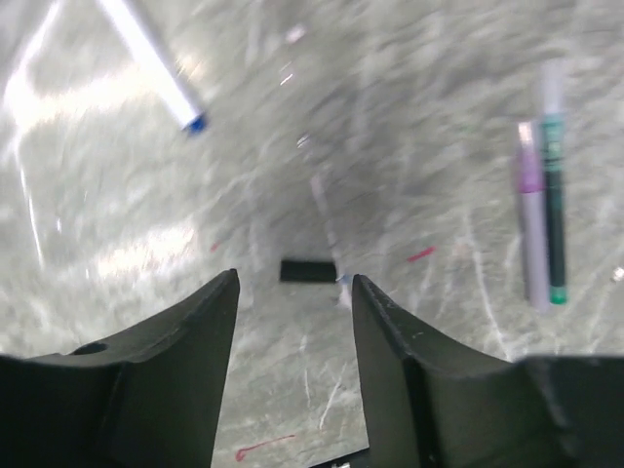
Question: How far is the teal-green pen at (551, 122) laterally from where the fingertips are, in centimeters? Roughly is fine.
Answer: right: 13

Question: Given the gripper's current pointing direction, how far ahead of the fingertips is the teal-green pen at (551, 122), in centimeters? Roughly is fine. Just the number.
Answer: 9

